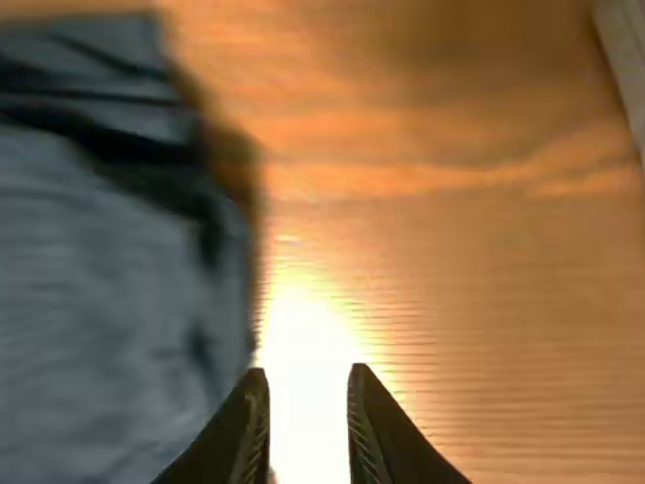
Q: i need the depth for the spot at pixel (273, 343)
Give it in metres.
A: 0.247
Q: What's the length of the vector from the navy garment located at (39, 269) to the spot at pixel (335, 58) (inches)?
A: 8.4
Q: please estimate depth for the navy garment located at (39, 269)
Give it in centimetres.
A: 25.6
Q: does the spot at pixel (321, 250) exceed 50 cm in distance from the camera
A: no
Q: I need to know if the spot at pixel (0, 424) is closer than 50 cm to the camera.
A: yes
